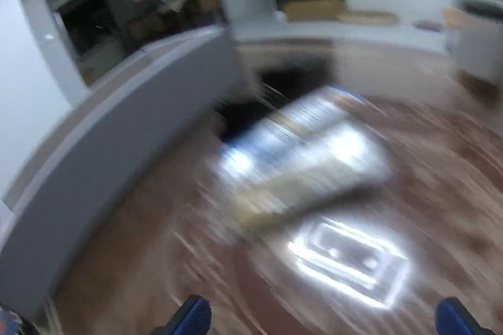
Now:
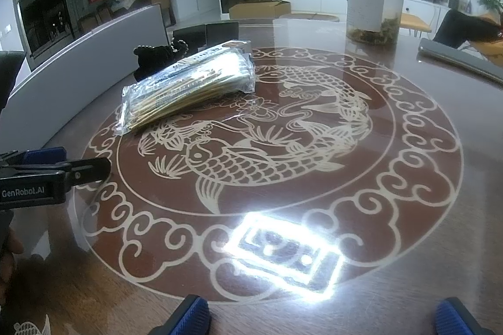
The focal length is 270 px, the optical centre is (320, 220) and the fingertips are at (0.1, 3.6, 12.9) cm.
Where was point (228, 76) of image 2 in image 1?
[364, 173]
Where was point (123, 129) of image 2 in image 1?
[230, 234]
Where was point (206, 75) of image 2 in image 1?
[334, 169]
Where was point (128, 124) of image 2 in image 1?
[237, 230]
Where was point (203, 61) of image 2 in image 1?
[316, 134]
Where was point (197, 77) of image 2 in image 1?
[323, 169]
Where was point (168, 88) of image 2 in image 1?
[285, 181]
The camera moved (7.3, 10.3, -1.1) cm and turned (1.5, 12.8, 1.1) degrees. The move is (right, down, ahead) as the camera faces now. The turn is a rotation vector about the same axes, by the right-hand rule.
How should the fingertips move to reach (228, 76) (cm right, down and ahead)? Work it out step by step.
Same point in image 1: (364, 173)
Lens distortion: too large to triangulate
Estimated depth ≈ 21.3 cm
Right of the camera ≈ -8.4 cm
Down from the camera ≈ -13.3 cm
Offset = (right, down, depth) - fingertips = (-8.4, -13.3, 21.3) - (0.1, 3.6, 12.9) = (-8.5, -16.9, 8.4) cm
Would the fingertips close on that exact spot? no
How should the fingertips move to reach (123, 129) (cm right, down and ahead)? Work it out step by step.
Same point in image 1: (230, 234)
Lens distortion: too large to triangulate
Estimated depth ≈ 19.7 cm
Right of the camera ≈ -18.9 cm
Down from the camera ≈ -8.7 cm
Offset = (right, down, depth) - fingertips = (-18.9, -8.7, 19.7) - (0.1, 3.6, 12.9) = (-19.0, -12.3, 6.8) cm
Would the fingertips close on that exact spot? no
